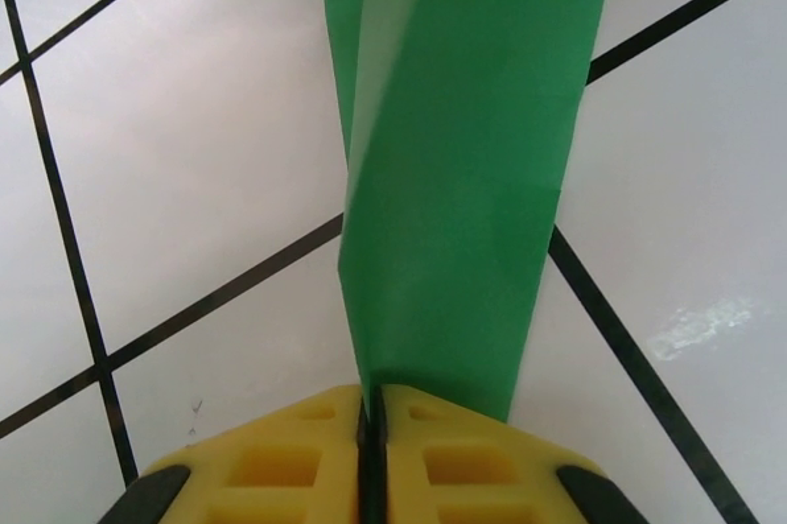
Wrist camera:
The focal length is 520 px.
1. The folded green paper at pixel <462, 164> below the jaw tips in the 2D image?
no
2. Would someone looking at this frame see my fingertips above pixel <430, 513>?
yes
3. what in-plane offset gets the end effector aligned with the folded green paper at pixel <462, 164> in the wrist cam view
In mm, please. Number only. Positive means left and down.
(-17, -37)
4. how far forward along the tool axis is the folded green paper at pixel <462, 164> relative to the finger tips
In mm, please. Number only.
27
